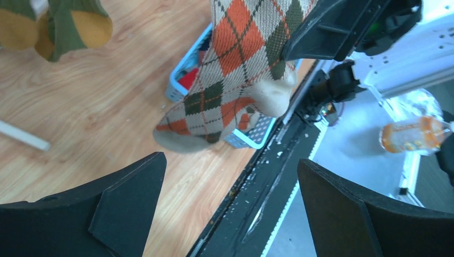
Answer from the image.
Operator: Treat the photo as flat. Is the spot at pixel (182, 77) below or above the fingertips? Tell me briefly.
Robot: In the photo, the spot at pixel (182, 77) is above the fingertips.
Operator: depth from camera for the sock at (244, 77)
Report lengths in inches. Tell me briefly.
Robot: Around 6.5 inches.
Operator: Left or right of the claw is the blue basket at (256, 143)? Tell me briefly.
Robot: My answer: right.
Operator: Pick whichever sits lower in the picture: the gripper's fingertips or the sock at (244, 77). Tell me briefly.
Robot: The gripper's fingertips are lower in the picture.
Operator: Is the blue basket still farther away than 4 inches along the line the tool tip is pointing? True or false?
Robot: True.
